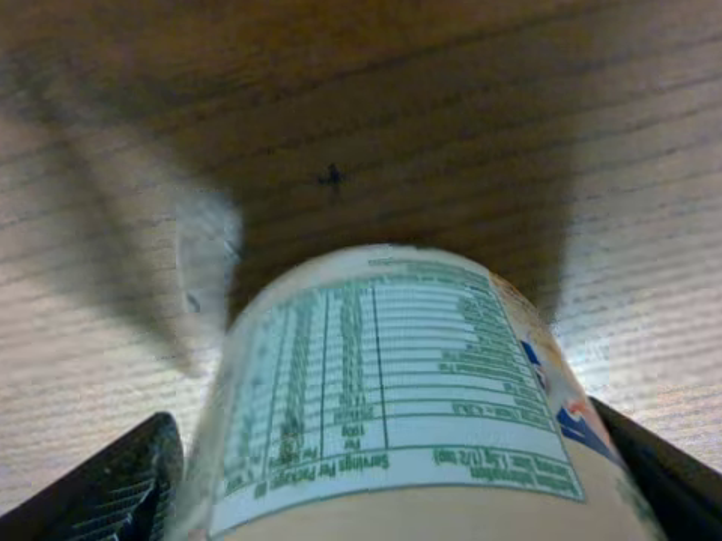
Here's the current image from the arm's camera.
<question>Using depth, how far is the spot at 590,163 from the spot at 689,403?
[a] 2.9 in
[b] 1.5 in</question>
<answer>a</answer>
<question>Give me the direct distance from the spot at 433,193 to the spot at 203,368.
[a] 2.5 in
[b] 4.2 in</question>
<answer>a</answer>
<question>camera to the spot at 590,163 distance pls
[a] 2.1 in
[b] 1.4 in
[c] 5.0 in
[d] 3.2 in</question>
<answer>d</answer>
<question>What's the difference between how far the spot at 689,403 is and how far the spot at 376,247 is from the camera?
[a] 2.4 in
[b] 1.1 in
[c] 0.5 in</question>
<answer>b</answer>
